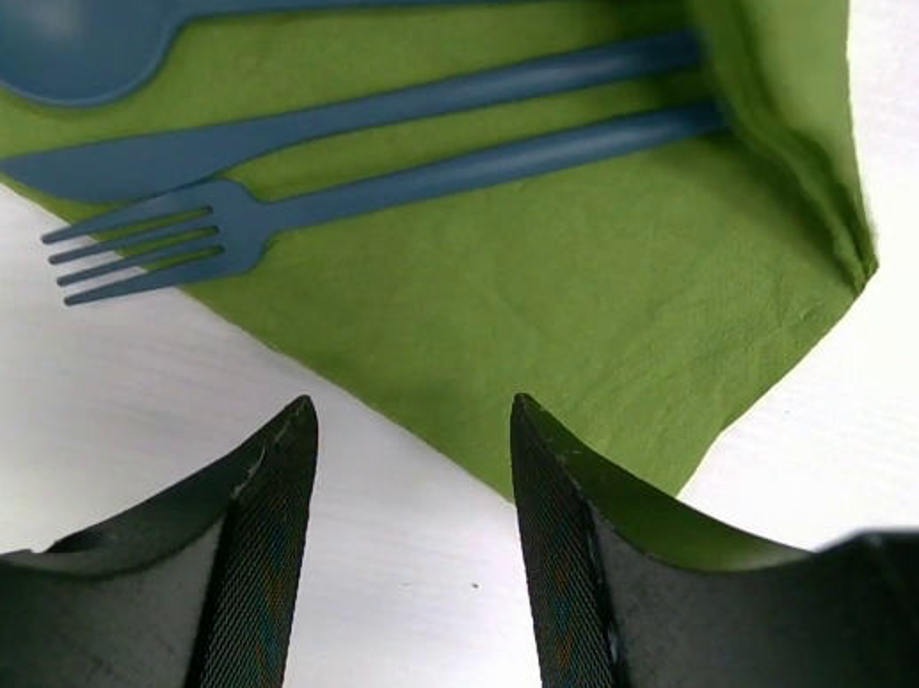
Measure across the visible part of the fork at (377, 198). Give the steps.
True size ≈ 14.7 cm
Edge pixels: (50, 259), (655, 147)
Size in the image = sqrt((655 - 50)^2 + (259 - 147)^2) = 615 px
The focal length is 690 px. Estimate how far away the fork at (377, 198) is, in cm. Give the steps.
Distance from the camera = focal length * true size / size in the image = 690 * 14.7 / 615 = 16.5 cm
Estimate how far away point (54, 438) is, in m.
0.184
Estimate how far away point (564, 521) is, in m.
0.094
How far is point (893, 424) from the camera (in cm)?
18.0
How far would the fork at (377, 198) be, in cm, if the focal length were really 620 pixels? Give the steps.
Distance from the camera = focal length * true size / size in the image = 620 * 14.7 / 615 = 14.8 cm
